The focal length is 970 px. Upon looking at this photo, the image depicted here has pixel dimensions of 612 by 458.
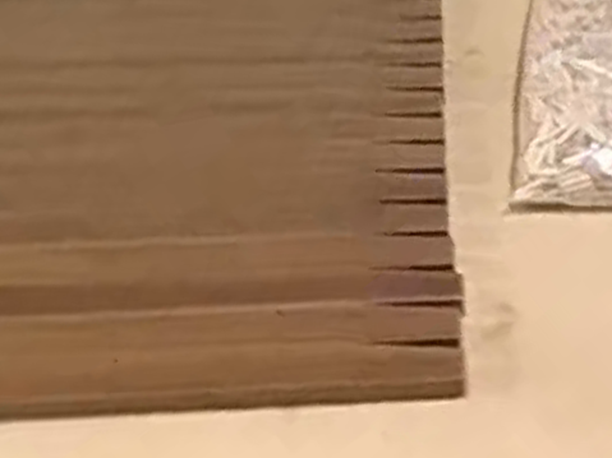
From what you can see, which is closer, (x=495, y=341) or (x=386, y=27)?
(x=495, y=341)

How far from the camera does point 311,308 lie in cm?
82.5

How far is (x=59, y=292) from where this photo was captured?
2.841 feet

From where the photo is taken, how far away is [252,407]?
2.573 feet

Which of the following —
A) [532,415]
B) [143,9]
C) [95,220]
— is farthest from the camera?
[143,9]

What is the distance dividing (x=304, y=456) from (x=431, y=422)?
0.100m

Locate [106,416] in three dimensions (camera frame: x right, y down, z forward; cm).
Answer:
(-15.1, 14.8, 79.8)

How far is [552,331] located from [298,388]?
0.712ft

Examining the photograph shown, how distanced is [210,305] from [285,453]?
0.155m

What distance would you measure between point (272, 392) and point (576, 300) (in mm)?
269

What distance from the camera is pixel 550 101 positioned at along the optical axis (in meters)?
0.942

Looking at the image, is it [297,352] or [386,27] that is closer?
[297,352]

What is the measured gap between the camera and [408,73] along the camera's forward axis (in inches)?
40.71

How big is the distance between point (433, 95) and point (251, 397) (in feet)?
1.276

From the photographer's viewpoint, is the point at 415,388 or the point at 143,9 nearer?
the point at 415,388

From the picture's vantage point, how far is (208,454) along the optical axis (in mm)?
761

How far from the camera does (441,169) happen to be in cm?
92.0

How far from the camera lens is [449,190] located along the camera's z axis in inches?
35.33

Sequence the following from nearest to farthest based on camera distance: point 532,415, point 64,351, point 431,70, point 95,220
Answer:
point 532,415, point 64,351, point 95,220, point 431,70

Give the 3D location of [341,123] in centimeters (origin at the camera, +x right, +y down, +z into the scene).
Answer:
(3.8, -10.6, 99.0)

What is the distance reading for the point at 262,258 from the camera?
0.870 metres

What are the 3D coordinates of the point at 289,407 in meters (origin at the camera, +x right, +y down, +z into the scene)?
(-0.011, 0.141, 0.779)

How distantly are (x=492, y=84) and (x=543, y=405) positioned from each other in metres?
0.383
